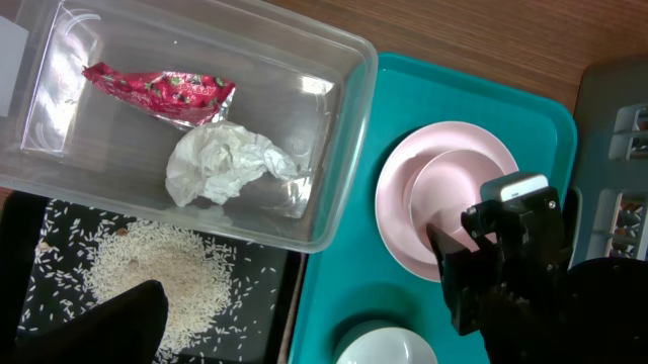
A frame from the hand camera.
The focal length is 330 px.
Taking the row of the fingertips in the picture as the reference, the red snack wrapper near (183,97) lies above it.
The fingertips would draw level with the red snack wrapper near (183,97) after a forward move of 0.259 m.
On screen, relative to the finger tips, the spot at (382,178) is higher.
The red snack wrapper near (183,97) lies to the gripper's left.
